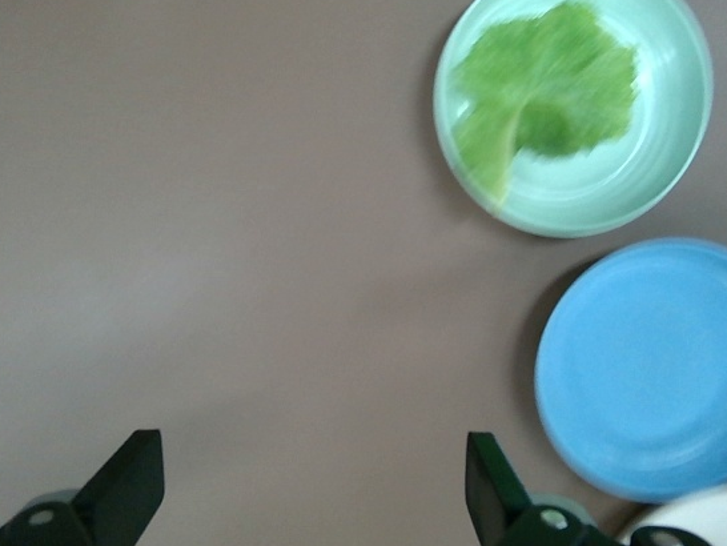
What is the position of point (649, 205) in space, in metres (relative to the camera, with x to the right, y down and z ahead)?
(0.209, -0.049, 0.381)

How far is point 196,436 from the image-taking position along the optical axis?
1.342 feet

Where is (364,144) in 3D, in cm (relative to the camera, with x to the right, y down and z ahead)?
(0.0, -9.9, 39.6)

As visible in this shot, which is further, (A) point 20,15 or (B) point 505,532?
(A) point 20,15

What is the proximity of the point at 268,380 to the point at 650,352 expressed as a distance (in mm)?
300

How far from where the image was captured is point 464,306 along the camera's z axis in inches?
16.10

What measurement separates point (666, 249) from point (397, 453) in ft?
0.846

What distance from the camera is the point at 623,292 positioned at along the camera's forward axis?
0.403 meters

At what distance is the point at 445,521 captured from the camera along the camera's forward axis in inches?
16.63

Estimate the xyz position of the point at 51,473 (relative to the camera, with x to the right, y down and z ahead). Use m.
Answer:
(-0.252, 0.162, 0.406)

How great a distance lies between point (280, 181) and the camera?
396mm

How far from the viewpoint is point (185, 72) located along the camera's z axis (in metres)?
0.386

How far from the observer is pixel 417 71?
0.393 meters

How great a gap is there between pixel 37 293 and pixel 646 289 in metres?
0.474

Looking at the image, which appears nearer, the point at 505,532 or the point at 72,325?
the point at 505,532

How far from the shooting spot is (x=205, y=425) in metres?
0.409

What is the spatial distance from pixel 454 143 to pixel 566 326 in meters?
0.164

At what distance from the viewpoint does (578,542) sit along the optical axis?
10.1 centimetres

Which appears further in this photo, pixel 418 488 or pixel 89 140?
pixel 418 488

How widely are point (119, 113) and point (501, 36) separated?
0.964 ft

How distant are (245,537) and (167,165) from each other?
304 millimetres
